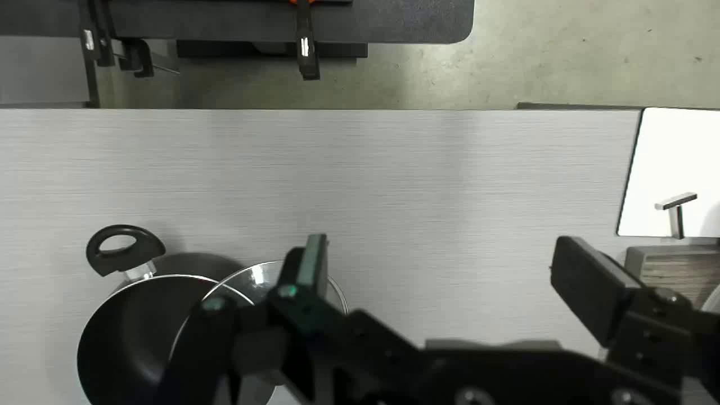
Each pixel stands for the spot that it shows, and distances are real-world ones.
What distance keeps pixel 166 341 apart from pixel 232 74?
970mm

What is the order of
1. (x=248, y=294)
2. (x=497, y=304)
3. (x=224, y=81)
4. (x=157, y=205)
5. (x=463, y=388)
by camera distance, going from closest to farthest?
1. (x=463, y=388)
2. (x=248, y=294)
3. (x=157, y=205)
4. (x=497, y=304)
5. (x=224, y=81)

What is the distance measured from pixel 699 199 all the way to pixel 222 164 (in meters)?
0.719

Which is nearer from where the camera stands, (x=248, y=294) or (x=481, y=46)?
(x=248, y=294)

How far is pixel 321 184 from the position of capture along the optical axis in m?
0.581

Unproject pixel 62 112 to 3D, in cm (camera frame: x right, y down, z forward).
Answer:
(-37.7, -11.6, 52.2)

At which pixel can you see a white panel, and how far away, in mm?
(678,154), 620 mm

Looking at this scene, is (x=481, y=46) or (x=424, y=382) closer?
(x=424, y=382)

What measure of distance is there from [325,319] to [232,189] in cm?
49.9

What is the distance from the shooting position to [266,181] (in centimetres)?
57.1

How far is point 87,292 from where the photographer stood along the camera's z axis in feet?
1.910

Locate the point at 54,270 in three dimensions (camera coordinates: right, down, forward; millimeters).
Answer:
(-422, 91, 569)

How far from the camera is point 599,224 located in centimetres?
64.4

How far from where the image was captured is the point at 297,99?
4.533 ft

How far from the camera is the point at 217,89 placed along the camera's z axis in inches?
53.00

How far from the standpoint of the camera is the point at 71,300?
0.582m

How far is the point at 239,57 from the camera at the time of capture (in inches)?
52.34

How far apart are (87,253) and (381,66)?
3.654 ft
